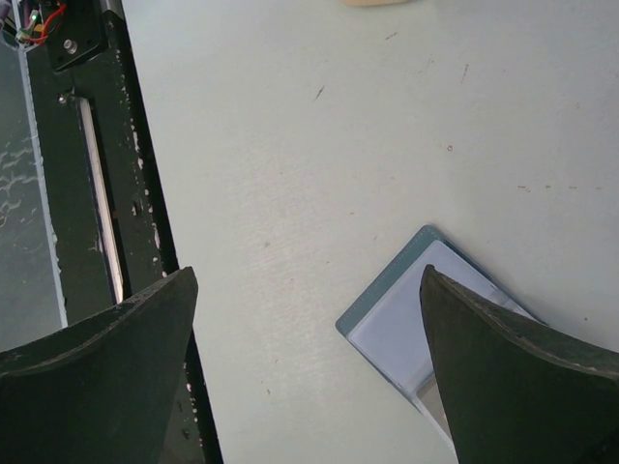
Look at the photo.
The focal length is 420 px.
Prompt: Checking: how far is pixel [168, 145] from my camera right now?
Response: 0.392 m.

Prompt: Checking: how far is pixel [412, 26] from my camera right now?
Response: 0.327 m.

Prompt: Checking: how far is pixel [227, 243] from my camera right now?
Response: 0.359 m.

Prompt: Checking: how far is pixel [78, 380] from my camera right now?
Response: 0.073 m.

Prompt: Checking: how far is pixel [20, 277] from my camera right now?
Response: 0.429 m.

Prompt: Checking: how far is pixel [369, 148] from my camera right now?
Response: 0.327 m.

